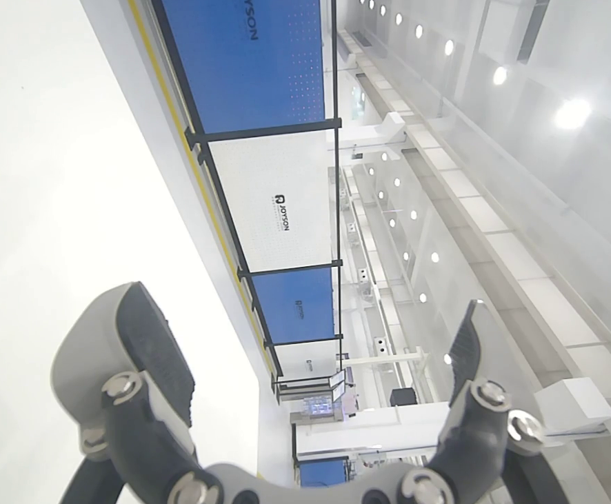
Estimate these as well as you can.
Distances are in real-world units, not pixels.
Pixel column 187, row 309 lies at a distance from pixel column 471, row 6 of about 605.6 cm.
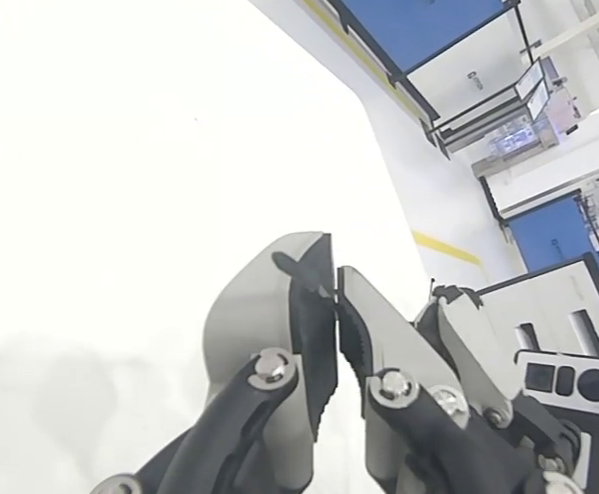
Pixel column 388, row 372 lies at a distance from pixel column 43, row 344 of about 17.9 cm.
